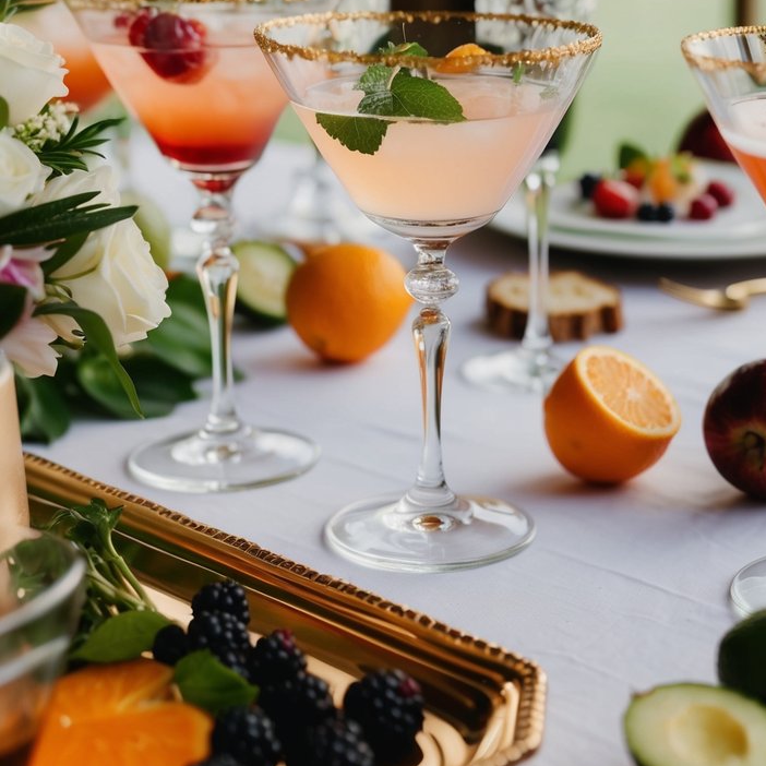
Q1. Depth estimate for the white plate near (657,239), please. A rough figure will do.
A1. That's 101 centimeters.

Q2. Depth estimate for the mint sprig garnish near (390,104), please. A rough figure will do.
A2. That's 72 centimeters.

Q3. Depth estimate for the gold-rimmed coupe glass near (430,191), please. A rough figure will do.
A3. That's 75 centimeters.

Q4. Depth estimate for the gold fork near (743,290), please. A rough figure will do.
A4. That's 97 centimeters.

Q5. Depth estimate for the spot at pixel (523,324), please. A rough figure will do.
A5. That's 94 centimeters.

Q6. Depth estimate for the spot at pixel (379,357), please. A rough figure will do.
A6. That's 93 centimeters.

